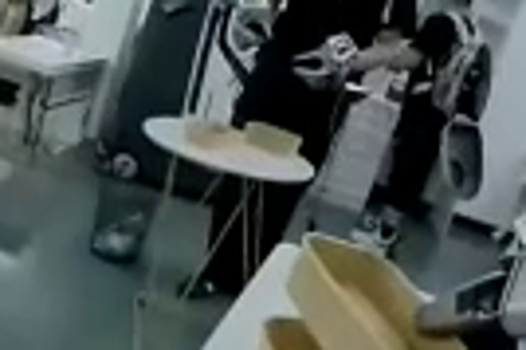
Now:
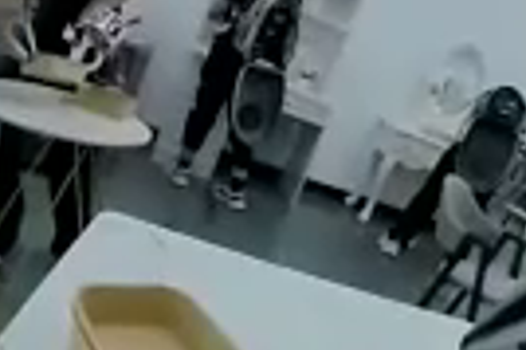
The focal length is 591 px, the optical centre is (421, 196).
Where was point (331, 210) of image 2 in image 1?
[480, 244]
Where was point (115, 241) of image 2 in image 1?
[297, 272]
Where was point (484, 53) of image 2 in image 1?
out of view
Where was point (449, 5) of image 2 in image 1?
out of view
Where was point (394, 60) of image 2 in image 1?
out of view
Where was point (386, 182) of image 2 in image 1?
out of view
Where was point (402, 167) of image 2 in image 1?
out of view
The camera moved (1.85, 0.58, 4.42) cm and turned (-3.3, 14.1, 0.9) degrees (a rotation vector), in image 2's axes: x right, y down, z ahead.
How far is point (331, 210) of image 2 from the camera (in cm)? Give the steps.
Same point in image 1: (480, 244)
Lens distortion: small
With the camera's turn undone = (480, 244) rotated by (3.3, -14.1, -0.9) degrees = (334, 210)
Parallax in x = 334 - 331 = 3 px, too small to triangulate
Depth by eye ~ 431.1 cm
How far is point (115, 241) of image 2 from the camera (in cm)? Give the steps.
Same point in image 1: (297, 272)
Lens distortion: too large to triangulate
Depth by eye ~ 68.2 cm
